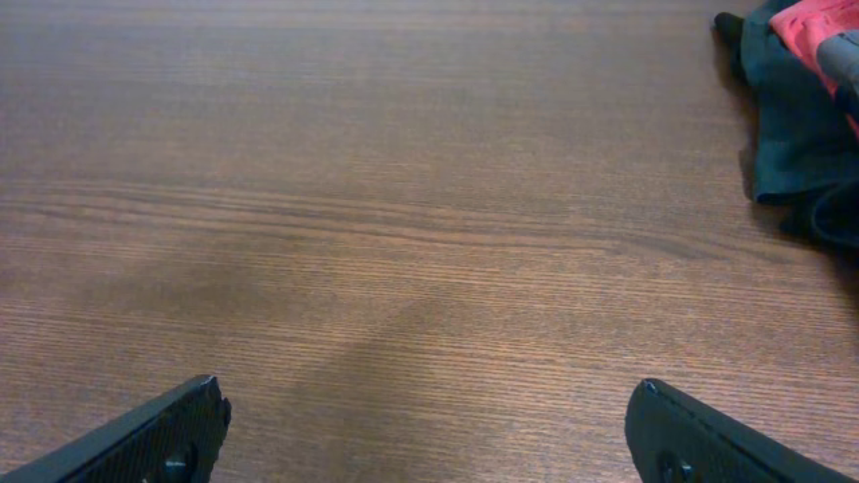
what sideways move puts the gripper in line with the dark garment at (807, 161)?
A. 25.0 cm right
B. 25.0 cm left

A.

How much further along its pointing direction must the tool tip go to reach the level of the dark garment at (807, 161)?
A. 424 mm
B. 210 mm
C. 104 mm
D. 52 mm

B.

